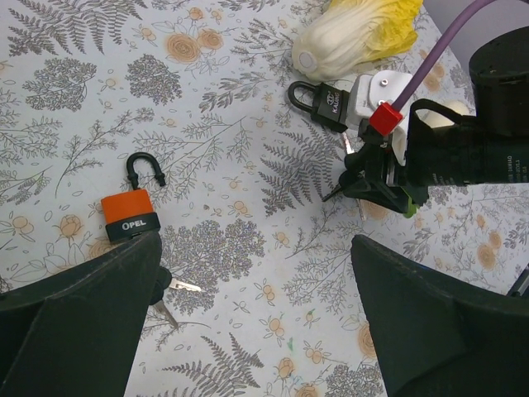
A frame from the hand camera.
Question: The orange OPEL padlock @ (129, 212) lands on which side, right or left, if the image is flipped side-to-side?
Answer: Right

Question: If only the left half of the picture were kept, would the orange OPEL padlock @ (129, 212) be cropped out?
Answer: No

